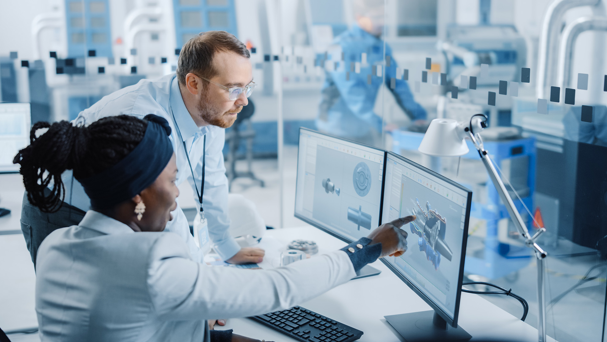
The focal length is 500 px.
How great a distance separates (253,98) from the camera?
182 inches

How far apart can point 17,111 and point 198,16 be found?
6.60 ft

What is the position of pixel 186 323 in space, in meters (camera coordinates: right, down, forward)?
(-0.24, 0.31, 1.01)

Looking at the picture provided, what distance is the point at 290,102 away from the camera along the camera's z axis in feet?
13.5

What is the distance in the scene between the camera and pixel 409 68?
9.12ft

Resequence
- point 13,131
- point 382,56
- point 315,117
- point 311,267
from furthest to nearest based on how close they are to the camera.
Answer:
point 315,117 > point 382,56 > point 13,131 > point 311,267

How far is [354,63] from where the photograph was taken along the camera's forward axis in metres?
2.97

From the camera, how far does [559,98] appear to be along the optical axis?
5.28ft

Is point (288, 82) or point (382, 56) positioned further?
point (288, 82)

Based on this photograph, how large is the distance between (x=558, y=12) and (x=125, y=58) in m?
2.69

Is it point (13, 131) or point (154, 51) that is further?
point (154, 51)

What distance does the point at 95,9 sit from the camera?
3.50m

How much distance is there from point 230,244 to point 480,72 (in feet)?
4.11

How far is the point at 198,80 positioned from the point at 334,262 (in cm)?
85

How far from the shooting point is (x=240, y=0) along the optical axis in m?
4.20

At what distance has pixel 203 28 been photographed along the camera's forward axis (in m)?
3.98

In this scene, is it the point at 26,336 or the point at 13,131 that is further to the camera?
the point at 13,131

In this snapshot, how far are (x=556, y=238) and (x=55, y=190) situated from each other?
6.27ft

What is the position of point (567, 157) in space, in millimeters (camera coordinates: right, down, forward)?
(1064, -56, 2000)

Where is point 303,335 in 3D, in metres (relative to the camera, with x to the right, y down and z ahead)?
(0.00, 0.41, 1.24)

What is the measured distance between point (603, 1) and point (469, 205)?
47.8 inches

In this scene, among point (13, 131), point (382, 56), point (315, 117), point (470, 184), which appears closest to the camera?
point (13, 131)

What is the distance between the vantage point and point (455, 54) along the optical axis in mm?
3401
